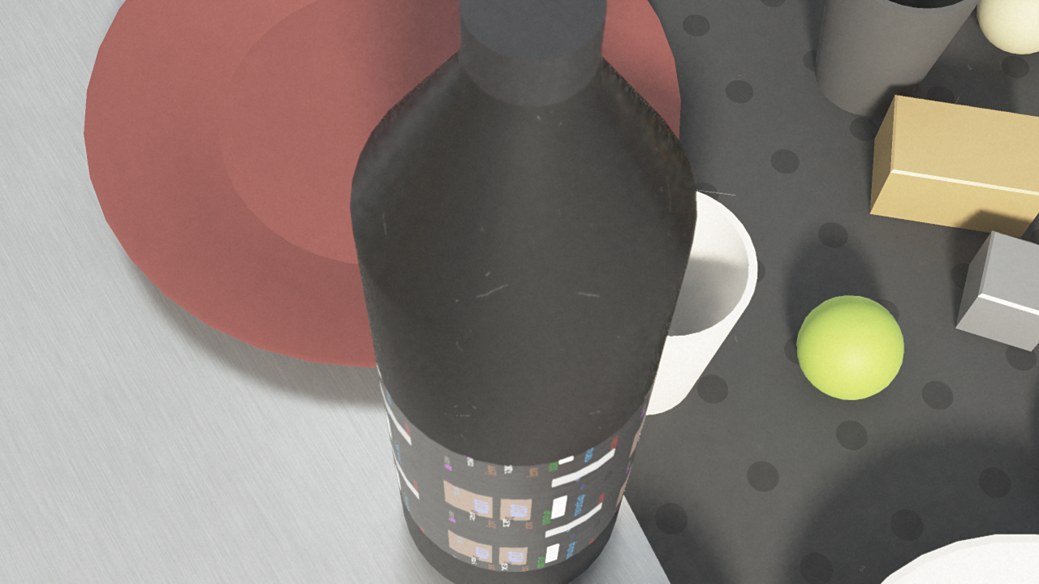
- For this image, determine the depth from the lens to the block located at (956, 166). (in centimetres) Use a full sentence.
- The block located at (956, 166) is at a depth of 58.5 centimeters.
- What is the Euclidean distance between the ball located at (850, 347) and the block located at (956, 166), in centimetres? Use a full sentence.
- The direct distance between the ball located at (850, 347) and the block located at (956, 166) works out to 10.3 centimeters.
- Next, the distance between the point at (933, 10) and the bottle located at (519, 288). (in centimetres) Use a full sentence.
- The segment joining the point at (933, 10) and the bottle located at (519, 288) has a length of 31.6 centimeters.
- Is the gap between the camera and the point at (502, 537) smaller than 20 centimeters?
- Nope
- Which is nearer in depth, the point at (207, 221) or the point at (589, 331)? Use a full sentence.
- The nearer to the camera, of the point at (207, 221) and the point at (589, 331), is the point at (589, 331).
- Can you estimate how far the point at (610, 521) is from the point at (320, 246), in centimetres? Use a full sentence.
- The distance from the point at (320, 246) to the point at (610, 521) is 18.2 centimeters.
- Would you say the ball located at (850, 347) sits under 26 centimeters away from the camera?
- Nope
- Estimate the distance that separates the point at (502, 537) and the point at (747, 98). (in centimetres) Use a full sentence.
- A straight line from the point at (502, 537) to the point at (747, 98) would be 27.6 centimeters long.
